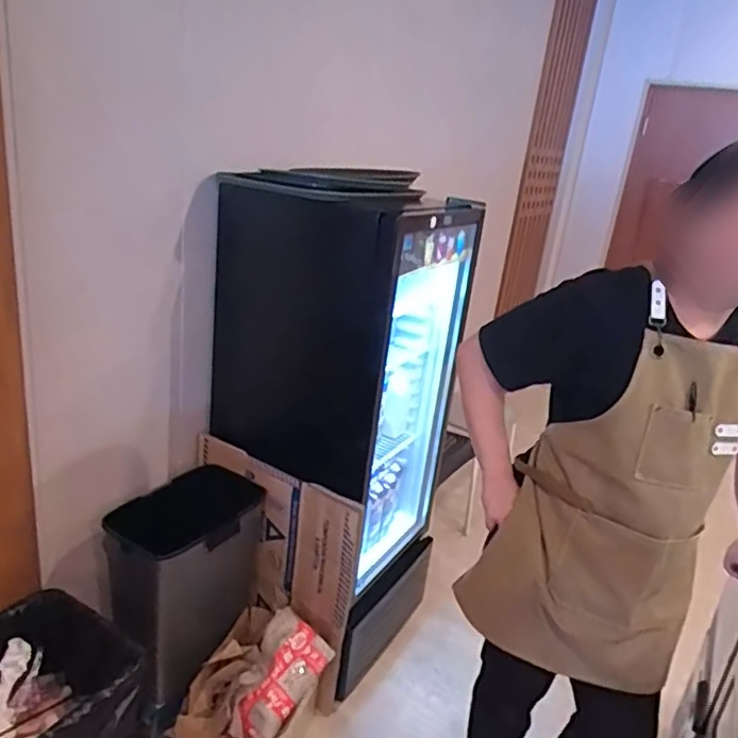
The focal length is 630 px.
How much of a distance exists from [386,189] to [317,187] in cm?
18.9

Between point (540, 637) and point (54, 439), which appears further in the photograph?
point (54, 439)

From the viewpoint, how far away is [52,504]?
1509 mm

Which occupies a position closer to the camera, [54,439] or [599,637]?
[599,637]

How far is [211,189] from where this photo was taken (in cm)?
157.7

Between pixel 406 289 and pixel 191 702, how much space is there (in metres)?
1.161

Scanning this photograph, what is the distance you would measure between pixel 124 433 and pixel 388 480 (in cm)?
78.4

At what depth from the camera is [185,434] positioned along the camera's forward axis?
5.485ft

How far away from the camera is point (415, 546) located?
6.616 feet

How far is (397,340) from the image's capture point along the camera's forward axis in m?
1.777

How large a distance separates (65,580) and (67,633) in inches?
6.38

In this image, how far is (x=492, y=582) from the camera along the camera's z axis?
118.2 centimetres

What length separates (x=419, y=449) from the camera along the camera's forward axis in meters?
2.004

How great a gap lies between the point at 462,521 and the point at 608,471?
1677 mm

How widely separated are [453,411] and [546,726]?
1.052 m

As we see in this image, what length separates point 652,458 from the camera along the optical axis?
103.9 centimetres

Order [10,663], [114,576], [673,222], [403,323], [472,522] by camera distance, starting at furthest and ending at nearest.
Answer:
[472,522], [403,323], [114,576], [10,663], [673,222]

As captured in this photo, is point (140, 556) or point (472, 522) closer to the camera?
point (140, 556)

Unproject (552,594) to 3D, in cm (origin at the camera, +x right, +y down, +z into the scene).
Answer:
(32.4, 39.9, 111.4)

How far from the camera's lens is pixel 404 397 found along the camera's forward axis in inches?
75.24

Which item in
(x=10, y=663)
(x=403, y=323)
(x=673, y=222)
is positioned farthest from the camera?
(x=403, y=323)

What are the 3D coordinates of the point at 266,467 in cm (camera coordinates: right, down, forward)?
(-26.4, 25.3, 162.4)

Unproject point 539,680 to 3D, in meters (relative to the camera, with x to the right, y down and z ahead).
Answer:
(0.344, 0.627, 1.273)
